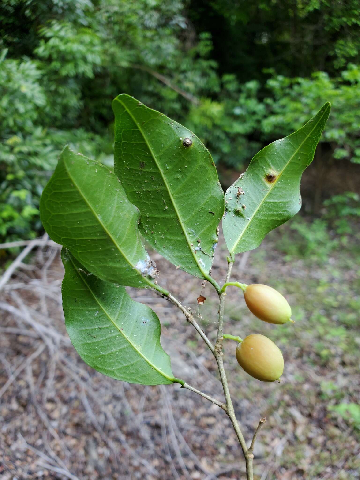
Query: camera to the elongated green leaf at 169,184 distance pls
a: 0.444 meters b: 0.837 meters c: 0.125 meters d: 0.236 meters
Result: c
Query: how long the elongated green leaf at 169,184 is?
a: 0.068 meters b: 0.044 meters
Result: a
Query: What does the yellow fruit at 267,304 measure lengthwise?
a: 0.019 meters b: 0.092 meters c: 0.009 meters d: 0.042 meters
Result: a
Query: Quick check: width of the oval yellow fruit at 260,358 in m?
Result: 0.014 meters
